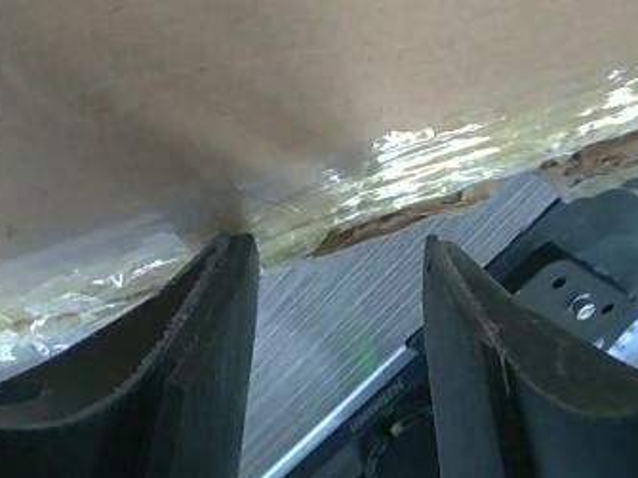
Of the spot at pixel (x=82, y=393) and the spot at pixel (x=557, y=305), the more remote from the camera is the spot at pixel (x=557, y=305).
The distance between the camera and the spot at pixel (x=614, y=216) comes out to 28.8 cm.
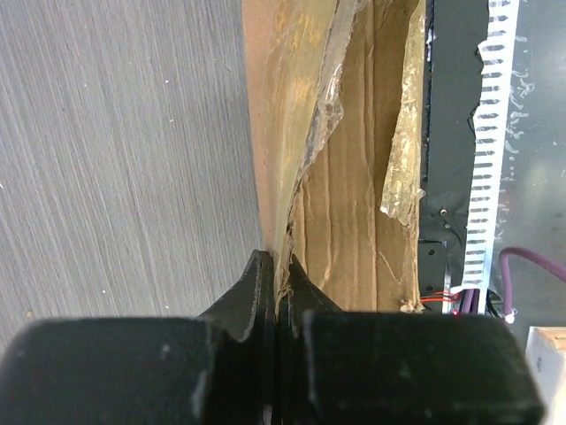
Of the spot at pixel (x=49, y=128) and the spot at pixel (x=22, y=312), the more remote from the camera is the spot at pixel (x=22, y=312).
The distance between the camera and the spot at pixel (x=351, y=138) comes out to 12.5 cm.
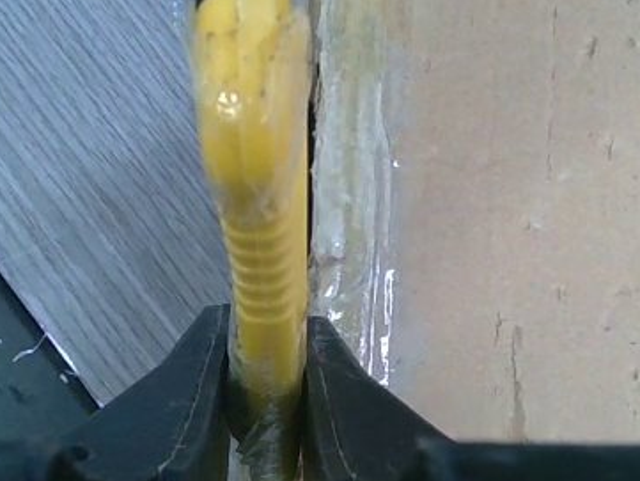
Of the spot at pixel (x=254, y=165) and the spot at pixel (x=62, y=346), the more remote from the camera is the spot at pixel (x=62, y=346).
The distance between the camera and the spot at pixel (x=623, y=178) comes out to 19.7 cm.
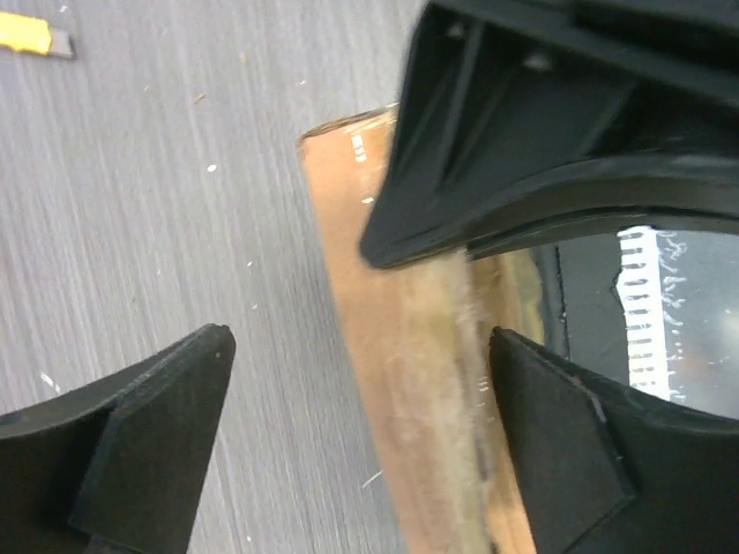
Of the spot at pixel (x=617, y=179) and the spot at pixel (x=32, y=102), the more remote from the camera is the spot at pixel (x=32, y=102).
The distance between the camera and the spot at pixel (x=525, y=103) comes out to 10.4 cm.
